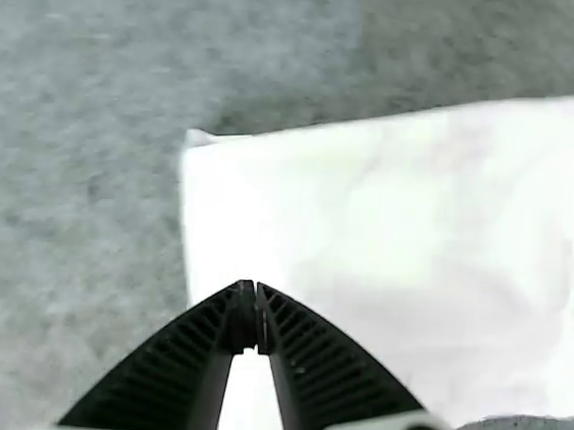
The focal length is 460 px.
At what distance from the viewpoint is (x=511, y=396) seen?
22.2 centimetres

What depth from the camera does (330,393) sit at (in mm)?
87

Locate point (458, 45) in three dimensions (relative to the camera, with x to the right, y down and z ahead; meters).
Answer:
(0.069, -0.068, 0.190)

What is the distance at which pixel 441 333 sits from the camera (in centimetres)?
21.1

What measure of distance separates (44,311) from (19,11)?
125 millimetres

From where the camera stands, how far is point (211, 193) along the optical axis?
0.196 metres

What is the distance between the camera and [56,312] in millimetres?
207

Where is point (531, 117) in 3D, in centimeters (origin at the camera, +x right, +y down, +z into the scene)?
(9.9, -3.9, 19.2)

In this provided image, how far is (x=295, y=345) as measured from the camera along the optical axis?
0.330 feet

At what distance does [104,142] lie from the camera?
0.628 feet

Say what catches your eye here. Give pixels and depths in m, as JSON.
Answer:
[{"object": "white shirt", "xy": [386, 244], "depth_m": 0.201}]

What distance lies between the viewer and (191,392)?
8.8 centimetres

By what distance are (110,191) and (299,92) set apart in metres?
0.090

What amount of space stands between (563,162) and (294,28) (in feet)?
0.406

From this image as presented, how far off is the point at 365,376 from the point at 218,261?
0.121 m
